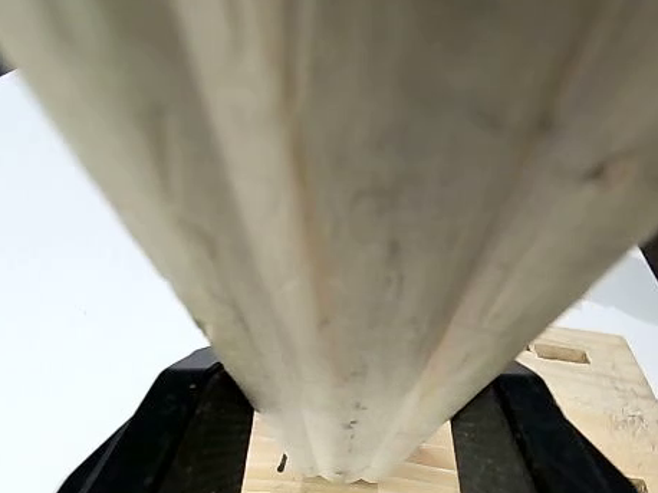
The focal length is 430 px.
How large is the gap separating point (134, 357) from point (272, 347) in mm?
223

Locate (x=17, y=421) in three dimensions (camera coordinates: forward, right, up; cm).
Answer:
(21.5, -15.2, -8.6)

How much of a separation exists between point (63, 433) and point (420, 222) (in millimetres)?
238

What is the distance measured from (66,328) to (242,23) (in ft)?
0.914

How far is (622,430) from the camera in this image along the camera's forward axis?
19.2cm

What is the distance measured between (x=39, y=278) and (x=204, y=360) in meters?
0.268

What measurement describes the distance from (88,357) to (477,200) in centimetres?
26.3

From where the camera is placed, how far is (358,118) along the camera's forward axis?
0.037m

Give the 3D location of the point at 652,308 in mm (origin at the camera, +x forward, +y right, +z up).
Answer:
(352, 278, -52)

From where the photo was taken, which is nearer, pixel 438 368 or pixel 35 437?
pixel 438 368

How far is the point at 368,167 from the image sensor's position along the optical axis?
1.56 inches

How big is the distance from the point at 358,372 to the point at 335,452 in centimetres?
4.2

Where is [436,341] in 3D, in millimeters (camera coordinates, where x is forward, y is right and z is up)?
(57, 14, -13)

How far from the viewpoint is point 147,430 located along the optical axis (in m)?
0.060

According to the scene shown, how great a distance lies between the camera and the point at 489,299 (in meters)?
0.050

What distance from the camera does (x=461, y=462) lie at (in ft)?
0.241

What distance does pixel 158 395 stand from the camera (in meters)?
0.066

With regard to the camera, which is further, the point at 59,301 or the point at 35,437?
the point at 59,301

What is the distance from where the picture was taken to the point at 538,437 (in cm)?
5.5

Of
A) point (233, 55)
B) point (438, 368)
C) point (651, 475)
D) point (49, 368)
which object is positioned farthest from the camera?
point (49, 368)

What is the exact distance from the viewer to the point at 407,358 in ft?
0.194

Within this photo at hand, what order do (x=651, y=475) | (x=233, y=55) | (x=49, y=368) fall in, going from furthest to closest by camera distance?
(x=49, y=368)
(x=651, y=475)
(x=233, y=55)

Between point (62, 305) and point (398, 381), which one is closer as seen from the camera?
point (398, 381)
